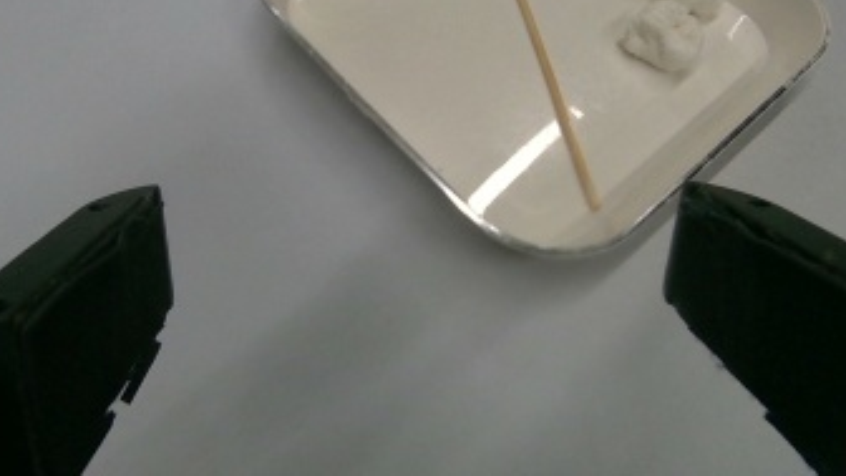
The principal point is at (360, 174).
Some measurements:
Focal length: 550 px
Where in 3D space is the small white crumb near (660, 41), relative to the camera? Use the camera axes x right, y down, z forward and give the answer in inches. 3.9, -1.7, 7.0
